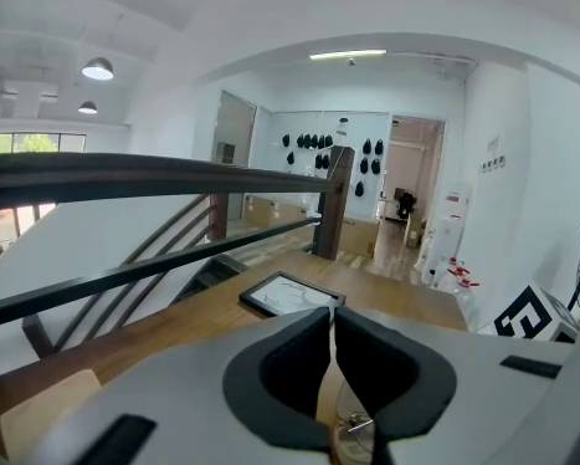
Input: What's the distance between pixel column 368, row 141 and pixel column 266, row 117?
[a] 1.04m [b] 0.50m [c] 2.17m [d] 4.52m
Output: [c]
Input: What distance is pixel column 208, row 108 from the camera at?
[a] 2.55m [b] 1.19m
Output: [a]
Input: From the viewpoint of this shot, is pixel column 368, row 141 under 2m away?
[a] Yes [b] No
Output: [b]
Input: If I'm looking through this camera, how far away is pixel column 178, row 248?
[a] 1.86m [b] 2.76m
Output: [a]
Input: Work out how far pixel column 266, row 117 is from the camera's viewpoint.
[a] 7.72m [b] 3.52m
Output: [b]
